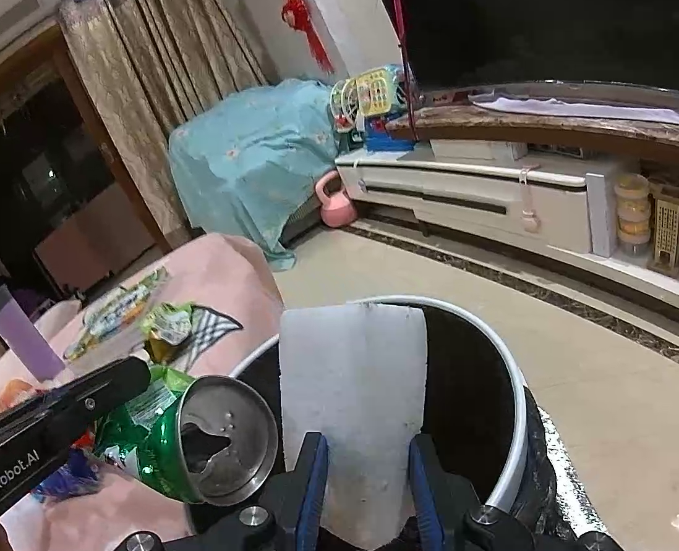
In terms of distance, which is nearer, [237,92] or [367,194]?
[367,194]

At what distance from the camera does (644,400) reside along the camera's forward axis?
545 millimetres

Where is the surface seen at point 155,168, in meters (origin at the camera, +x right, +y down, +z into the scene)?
(-1.196, -0.742, 2.232)

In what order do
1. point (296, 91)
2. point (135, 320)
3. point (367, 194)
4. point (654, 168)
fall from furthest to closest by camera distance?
point (296, 91), point (367, 194), point (654, 168), point (135, 320)

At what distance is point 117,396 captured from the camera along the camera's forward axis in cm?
14.4

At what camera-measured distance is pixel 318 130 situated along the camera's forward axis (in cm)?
167.3

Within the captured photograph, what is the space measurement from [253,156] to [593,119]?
1.400 metres

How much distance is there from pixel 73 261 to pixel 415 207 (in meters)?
3.539

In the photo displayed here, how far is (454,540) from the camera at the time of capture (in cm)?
6.2

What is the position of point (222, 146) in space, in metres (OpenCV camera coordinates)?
(-0.593, -0.679, 1.815)

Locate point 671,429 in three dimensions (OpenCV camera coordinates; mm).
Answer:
(623, 253, 465)

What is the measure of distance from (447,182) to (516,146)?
0.265m

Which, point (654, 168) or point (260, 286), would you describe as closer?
point (260, 286)

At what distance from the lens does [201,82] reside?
2237 mm

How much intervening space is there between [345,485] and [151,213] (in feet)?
8.476

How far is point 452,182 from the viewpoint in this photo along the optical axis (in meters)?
1.120

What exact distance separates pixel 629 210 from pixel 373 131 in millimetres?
1049

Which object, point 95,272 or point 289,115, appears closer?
point 289,115

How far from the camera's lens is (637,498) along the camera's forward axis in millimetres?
403

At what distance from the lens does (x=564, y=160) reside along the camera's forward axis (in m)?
0.845

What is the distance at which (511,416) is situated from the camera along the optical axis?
0.494ft

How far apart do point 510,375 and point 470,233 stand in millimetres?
1143

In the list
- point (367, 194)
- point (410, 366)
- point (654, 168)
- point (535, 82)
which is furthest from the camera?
point (367, 194)
